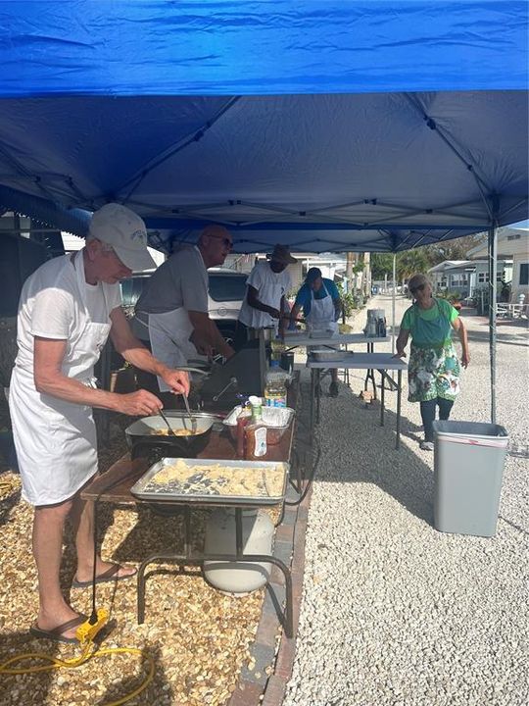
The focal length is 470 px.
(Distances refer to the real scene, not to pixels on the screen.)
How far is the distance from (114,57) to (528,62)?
52.5 inches

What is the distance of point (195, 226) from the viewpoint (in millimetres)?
6578

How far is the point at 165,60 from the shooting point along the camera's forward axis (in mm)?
1550

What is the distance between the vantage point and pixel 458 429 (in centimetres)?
348

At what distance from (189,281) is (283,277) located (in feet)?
10.1

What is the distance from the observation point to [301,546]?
10.3 ft

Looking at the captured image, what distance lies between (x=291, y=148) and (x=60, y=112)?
153 centimetres

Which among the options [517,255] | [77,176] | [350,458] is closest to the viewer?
[77,176]

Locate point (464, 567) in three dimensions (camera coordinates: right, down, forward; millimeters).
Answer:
(1263, 1350, 2969)

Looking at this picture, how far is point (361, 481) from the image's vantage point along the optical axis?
4.20 meters

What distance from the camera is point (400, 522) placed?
350cm

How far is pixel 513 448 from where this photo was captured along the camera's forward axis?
5074mm

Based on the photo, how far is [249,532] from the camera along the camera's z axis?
267 cm

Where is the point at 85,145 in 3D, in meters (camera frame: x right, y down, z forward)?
(-1.25, -1.45, 3.30)

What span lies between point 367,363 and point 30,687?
12.4 feet

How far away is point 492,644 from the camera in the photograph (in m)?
2.33

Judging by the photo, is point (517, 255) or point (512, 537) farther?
point (517, 255)

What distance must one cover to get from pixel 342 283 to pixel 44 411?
1167 inches

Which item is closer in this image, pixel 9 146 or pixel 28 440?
pixel 28 440

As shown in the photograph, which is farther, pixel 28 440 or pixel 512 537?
pixel 512 537

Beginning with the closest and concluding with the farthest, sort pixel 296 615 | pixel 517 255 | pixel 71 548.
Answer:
pixel 296 615
pixel 71 548
pixel 517 255

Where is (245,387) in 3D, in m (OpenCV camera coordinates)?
(-0.14, 0.25, 3.44)

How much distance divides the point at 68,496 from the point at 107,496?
16.2 inches
